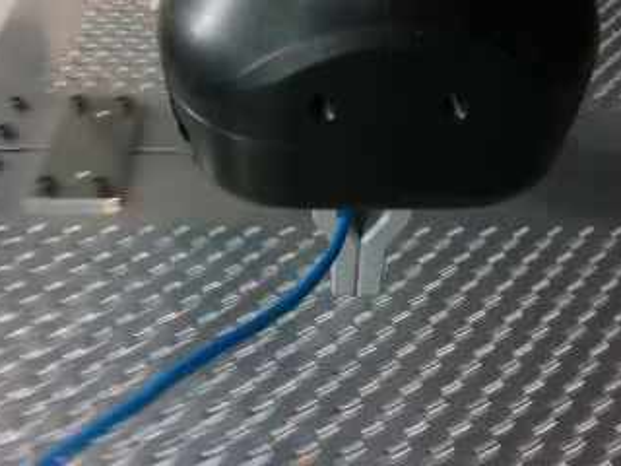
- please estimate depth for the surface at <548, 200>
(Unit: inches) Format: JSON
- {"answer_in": 14.6}
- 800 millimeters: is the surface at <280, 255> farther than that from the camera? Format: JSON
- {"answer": false}
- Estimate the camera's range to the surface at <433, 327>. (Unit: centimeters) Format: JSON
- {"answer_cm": 30.3}
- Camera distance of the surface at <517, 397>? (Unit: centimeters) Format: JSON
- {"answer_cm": 27.9}
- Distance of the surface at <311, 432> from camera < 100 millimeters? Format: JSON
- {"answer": false}
